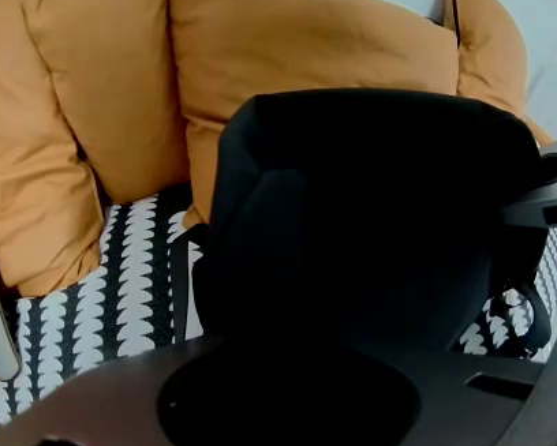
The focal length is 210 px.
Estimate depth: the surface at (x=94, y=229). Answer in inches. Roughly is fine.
9 inches
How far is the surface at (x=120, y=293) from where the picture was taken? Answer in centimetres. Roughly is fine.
19 centimetres
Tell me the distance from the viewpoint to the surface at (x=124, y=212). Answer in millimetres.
267 millimetres
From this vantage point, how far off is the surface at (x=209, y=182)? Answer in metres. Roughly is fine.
0.24 metres
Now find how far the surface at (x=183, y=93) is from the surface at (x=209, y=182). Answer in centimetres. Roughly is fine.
12 centimetres
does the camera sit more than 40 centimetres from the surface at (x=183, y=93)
Nope
